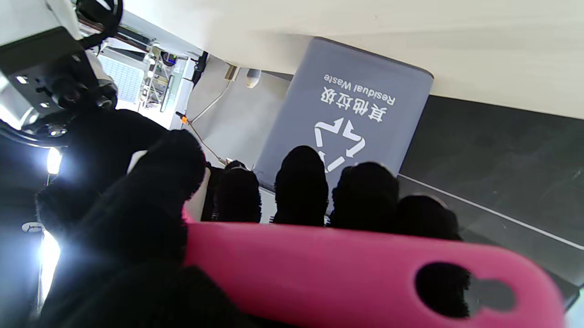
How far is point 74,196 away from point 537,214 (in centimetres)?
55.5

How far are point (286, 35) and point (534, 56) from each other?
0.33 metres

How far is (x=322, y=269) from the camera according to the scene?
6.7 cm

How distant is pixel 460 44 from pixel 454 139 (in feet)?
0.80

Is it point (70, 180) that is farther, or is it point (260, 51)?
point (260, 51)

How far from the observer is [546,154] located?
37.3 cm

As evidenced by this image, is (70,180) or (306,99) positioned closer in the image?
(70,180)

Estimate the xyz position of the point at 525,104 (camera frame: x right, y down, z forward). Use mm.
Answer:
(317, -87, 324)

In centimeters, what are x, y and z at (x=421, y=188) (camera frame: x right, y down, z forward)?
(25.8, 3.3, 47.0)

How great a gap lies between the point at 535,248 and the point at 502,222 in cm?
5.0

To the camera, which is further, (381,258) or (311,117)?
(311,117)

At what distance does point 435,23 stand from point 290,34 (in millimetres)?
237

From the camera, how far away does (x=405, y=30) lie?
269 mm

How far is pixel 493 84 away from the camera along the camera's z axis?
1.013ft

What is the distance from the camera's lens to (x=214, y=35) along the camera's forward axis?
61.7 cm

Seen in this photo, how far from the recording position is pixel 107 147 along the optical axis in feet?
0.60

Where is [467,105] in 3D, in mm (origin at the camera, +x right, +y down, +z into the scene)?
(324, -116, 438)

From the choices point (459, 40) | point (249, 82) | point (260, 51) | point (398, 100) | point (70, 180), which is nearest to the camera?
point (70, 180)

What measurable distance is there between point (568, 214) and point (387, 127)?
0.938 feet

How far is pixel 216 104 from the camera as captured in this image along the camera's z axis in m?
1.01

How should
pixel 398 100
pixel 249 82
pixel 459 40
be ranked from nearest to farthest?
pixel 459 40, pixel 398 100, pixel 249 82

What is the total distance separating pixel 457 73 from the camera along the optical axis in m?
0.32

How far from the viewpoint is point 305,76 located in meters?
0.38
